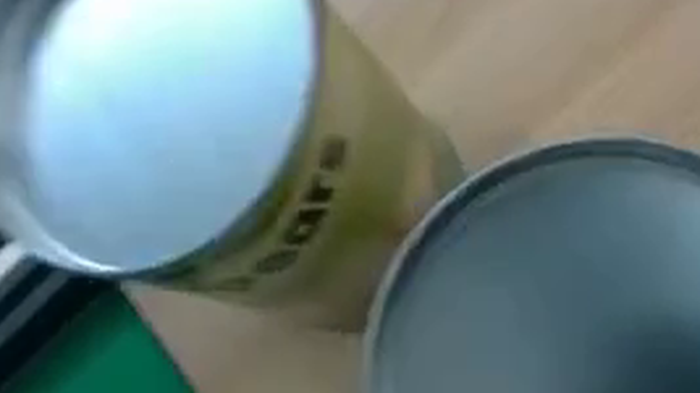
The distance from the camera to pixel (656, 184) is 5.5 in.
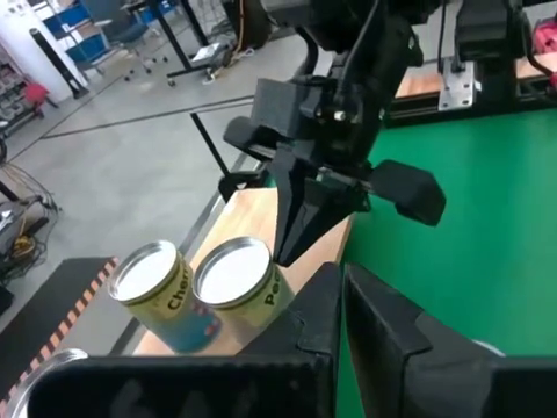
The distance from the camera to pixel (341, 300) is 3.3 in.
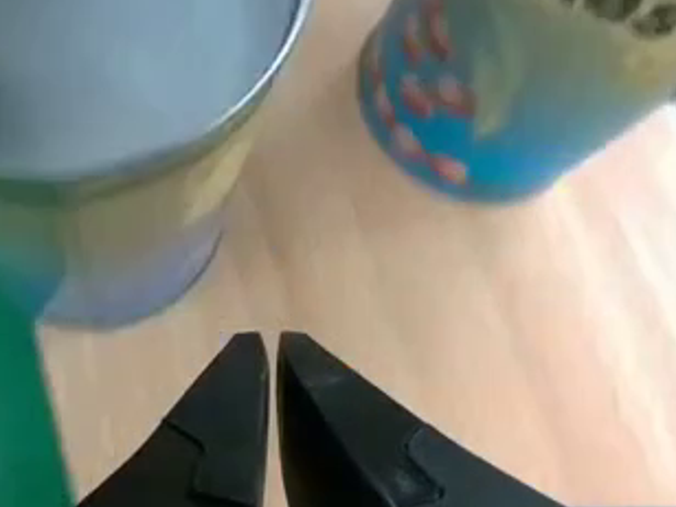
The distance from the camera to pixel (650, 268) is 8.3 in.
